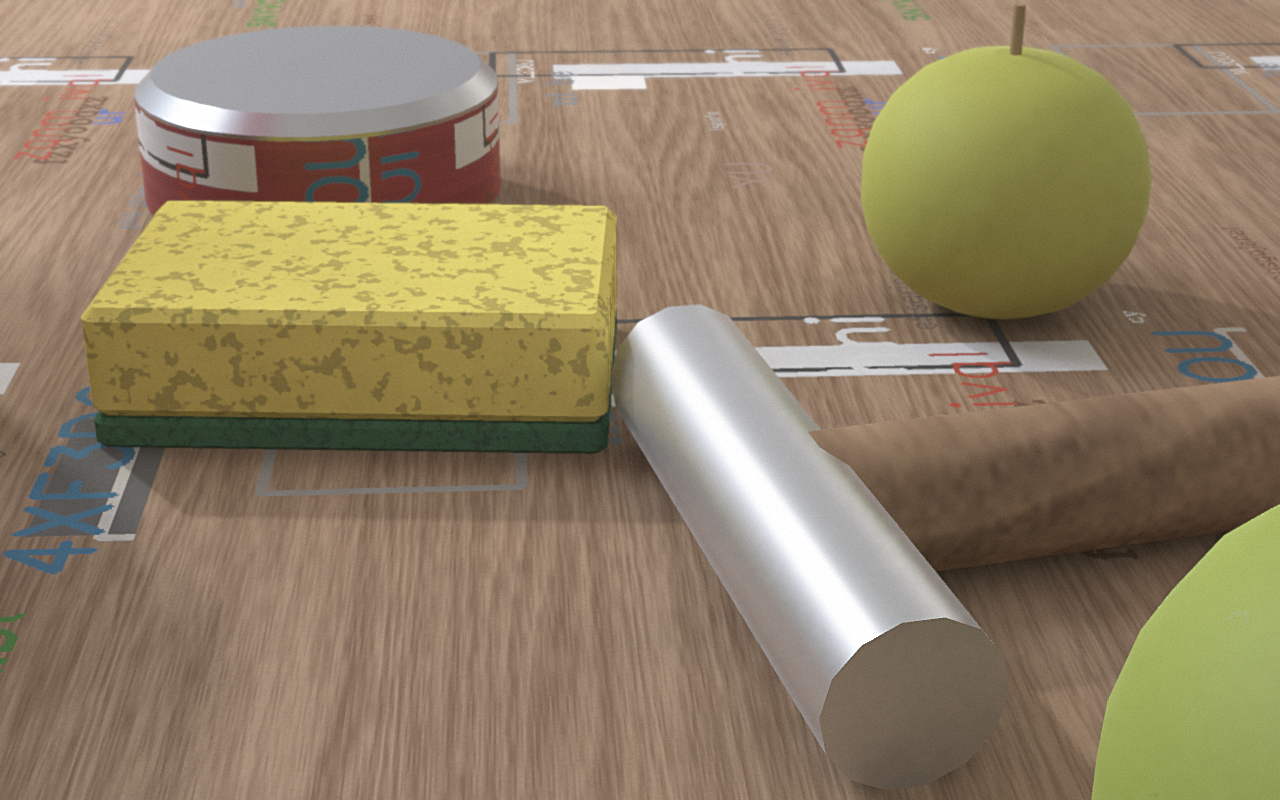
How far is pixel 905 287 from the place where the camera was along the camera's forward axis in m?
0.425

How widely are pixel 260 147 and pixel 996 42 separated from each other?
283 mm

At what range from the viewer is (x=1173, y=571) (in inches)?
12.33

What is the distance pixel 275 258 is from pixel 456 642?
0.103 m

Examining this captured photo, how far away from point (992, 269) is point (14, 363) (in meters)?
0.196

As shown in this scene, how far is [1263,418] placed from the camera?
311mm

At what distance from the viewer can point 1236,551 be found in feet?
0.629

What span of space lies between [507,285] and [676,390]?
0.047 m

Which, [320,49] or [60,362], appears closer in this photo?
[60,362]

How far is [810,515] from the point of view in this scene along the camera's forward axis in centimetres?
27.6

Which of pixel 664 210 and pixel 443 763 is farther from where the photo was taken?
pixel 664 210

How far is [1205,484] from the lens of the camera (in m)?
0.308

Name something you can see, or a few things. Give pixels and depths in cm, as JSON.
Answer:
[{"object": "can", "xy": [320, 120], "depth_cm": 42.1}]

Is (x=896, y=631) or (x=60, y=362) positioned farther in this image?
(x=60, y=362)

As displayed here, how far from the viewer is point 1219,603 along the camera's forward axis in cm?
18.5

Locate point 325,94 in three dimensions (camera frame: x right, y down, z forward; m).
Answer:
(-0.071, -0.069, 0.434)

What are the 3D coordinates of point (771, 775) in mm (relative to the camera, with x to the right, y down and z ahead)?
(18, 51, 263)

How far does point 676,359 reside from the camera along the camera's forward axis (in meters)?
0.328
